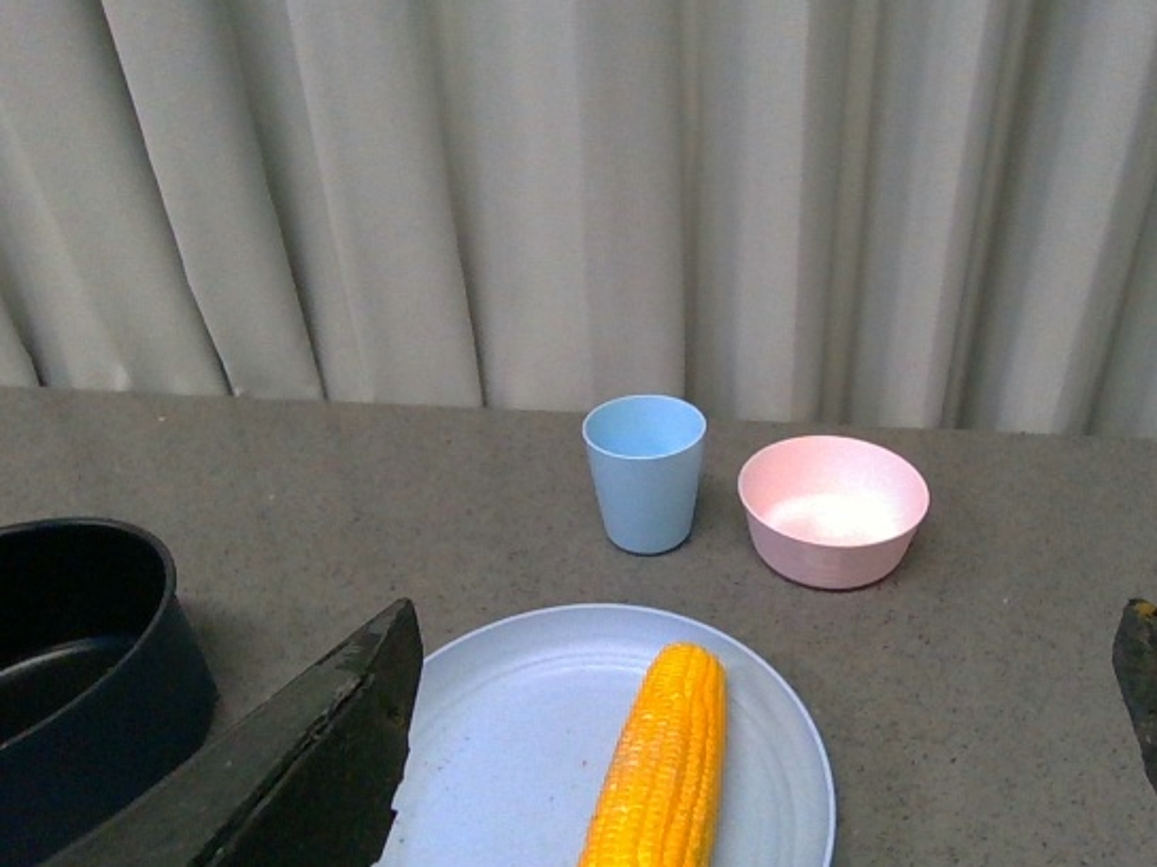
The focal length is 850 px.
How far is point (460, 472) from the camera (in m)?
0.639
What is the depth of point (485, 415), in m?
0.711
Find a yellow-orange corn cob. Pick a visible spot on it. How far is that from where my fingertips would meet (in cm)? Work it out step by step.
Where the fingertips would meet: at (748, 621), depth ≈ 10.0 cm
Yellow-orange corn cob: at (649, 840), depth ≈ 31.9 cm
Forward = object depth - fingertip depth = 31.9 - 10.0 = 21.9 cm
Right of the fingertips ≈ -2.0 cm
Down from the fingertips ≈ 13.2 cm
Straight-line distance = √(forward² + right² + down²) = √(21.9² + (-2.0)² + 13.2²) = 25.6 cm
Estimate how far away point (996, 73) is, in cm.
56.4
